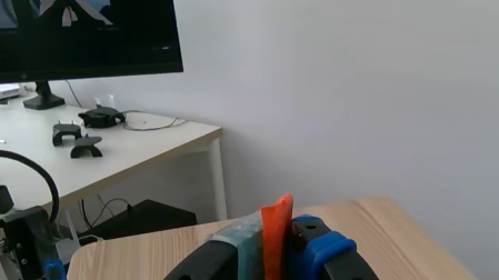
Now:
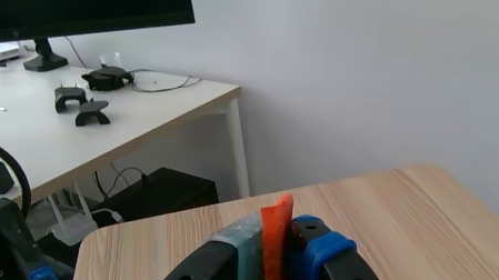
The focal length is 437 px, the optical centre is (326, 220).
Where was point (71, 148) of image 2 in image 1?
[66, 177]
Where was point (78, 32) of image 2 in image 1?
[77, 77]
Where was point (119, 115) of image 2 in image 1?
[110, 149]
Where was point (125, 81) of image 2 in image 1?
[117, 120]
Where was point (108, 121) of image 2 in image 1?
[100, 154]
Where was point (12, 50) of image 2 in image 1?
[13, 90]
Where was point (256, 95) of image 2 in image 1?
[235, 135]
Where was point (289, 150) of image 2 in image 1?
[265, 185]
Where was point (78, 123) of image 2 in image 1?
[73, 156]
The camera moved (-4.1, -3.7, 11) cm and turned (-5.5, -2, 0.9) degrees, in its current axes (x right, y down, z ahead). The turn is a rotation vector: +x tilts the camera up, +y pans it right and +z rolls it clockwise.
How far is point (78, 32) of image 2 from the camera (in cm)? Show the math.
Match in image 1: (77, 77)
Lens distortion: small
Corrected for the turn = (77, 77) rotated by (5.5, 2, -0.9) degrees = (86, 36)
Disparity in x = 86 − 78 = 8 px, too small to triangulate
Depth by eye ≈ 93.1 cm
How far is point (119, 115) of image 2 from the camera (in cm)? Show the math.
Match in image 1: (110, 149)
Lens distortion: small
Corrected for the turn = (110, 149) rotated by (5.5, 2, -0.9) degrees = (123, 110)
Disparity in y = 110 − 115 = -5 px, too small to triangulate
Depth by eye ≈ 101.9 cm
